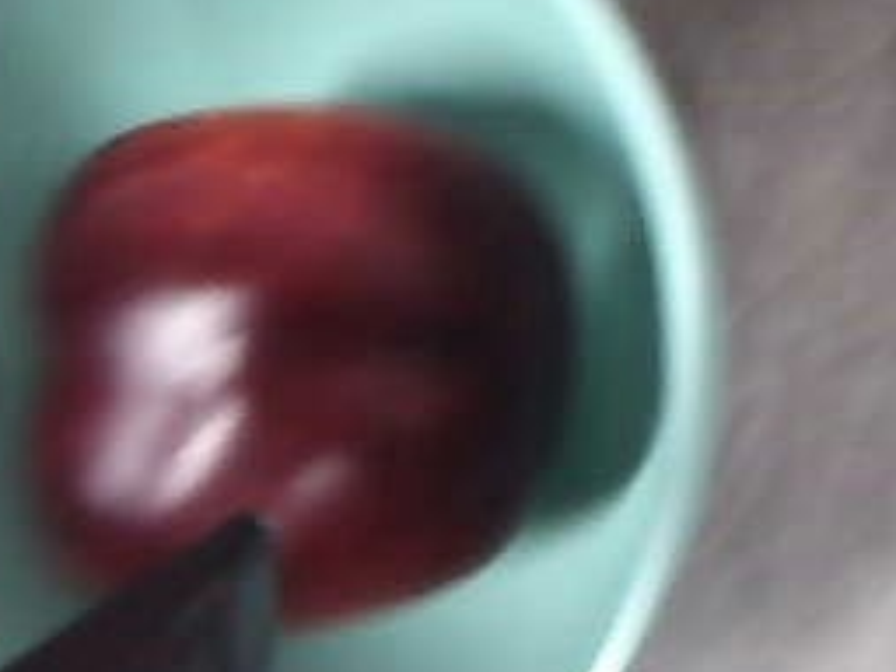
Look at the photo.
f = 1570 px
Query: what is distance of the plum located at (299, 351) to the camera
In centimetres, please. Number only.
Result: 16.8
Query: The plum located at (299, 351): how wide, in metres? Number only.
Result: 0.059
